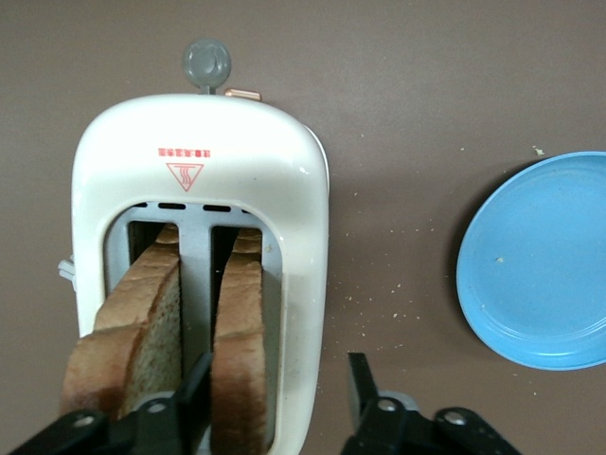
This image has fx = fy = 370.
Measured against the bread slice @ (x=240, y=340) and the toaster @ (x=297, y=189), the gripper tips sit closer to the bread slice.
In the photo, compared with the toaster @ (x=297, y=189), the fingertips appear lower.
